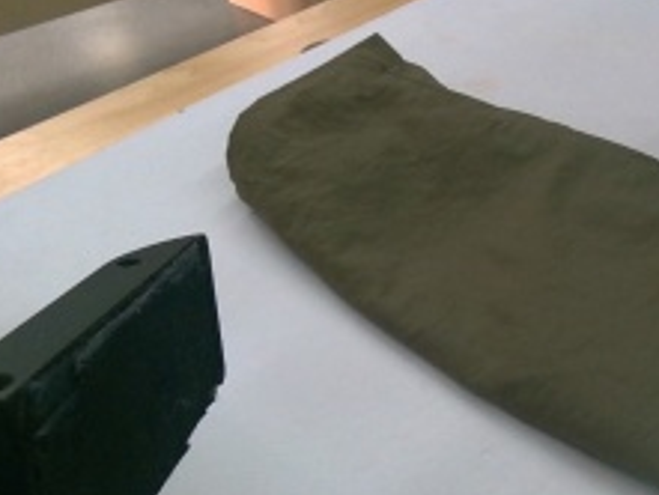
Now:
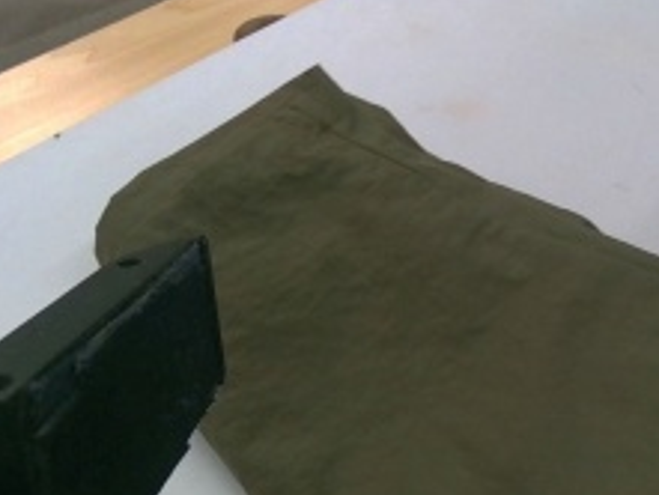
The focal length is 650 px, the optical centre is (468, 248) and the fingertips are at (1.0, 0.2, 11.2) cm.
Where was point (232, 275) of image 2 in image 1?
[325, 154]
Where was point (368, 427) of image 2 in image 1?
[421, 246]
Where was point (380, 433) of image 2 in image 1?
[430, 249]
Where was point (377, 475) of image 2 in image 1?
[430, 269]
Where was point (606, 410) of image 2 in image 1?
[585, 228]
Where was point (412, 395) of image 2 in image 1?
[451, 227]
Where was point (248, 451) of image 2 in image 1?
[340, 258]
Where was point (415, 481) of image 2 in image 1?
[456, 271]
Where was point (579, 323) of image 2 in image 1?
[566, 180]
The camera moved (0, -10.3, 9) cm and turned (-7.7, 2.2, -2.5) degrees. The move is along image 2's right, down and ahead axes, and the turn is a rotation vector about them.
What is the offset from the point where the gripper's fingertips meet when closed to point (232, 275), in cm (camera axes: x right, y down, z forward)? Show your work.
In image 1: (325, 154)
Lens distortion: small
Without the rotation = (325, 154) rotated by (7.7, -2.2, 2.5) degrees = (300, 54)
Parallax in y = 54 - 275 = -221 px
Pixels from centre = 54 - 248 = -194 px
Depth = (focal length · move down - pixels from centre · move ahead) / parallax = (650 · (-10.3) - (-194) · 9) / (-221) = (-6695 - (-1746)) / (-221) = -4949 / (-221) = 22.4 cm
Right of the camera = (x - centre x) · depth / focal length = (232 - 468) · 22.4 / 650 = -8.1 cm
Down from the camera = (y - centre y) · depth / focal length = (275 - 248) · 22.4 / 650 = 0.9 cm
From the fingertips = (right, down, depth) - fingertips = (-8.1, 0.9, 22.4) - (1.0, 0.2, 11.2) = (-9.1, 0.7, 11.2) cm
Between the fingers? no
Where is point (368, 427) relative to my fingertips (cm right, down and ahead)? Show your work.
In image 1: (421, 246)
Lens distortion: small
Without the rotation = (421, 246) rotated by (7.7, -2.2, 2.5) degrees = (397, 155)
Parallax in y = 155 - 427 = -272 px
Pixels from centre = 155 - 248 = -93 px
Depth = (focal length · move down - pixels from centre · move ahead) / parallax = (650 · (-10.3) - (-93) · 9) / (-272) = (-6695 - (-837)) / (-272) = -5858 / (-272) = 21.5 cm
Right of the camera = (x - centre x) · depth / focal length = (368 - 468) · 21.5 / 650 = -3.3 cm
Down from the camera = (y - centre y) · depth / focal length = (427 - 248) · 21.5 / 650 = 5.9 cm
From the fingertips = (right, down, depth) - fingertips = (-3.3, 5.9, 21.5) - (1.0, 0.2, 11.2) = (-4.3, 5.7, 10.3) cm
Between the fingers? no
